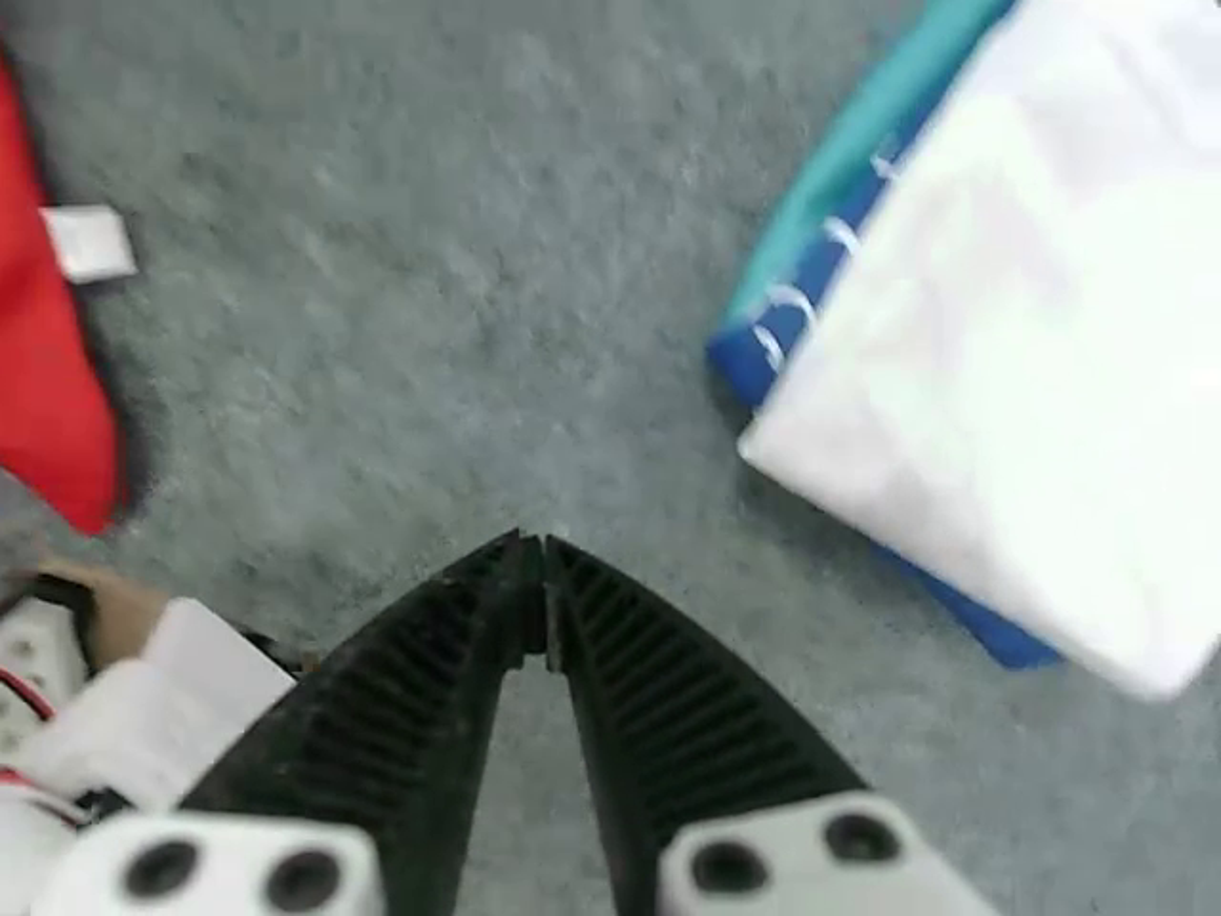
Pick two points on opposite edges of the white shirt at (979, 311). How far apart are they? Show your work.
Actual span ≈ 15.9 cm
Edge pixels: (979, 44), (979, 603)
Span in the image = 603 - 44 = 559 px
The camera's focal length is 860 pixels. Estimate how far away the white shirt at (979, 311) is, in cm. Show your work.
Distance = focal length · actual span / span in the image = 860 · 15.9 / 559 = 24.5 cm
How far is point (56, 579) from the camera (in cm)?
22.7
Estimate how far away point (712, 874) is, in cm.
7.6
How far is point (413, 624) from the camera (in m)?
0.11
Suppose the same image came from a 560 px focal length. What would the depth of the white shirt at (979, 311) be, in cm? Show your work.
Distance = focal length · actual span / span in the image = 560 · 15.9 / 559 = 15.9 cm
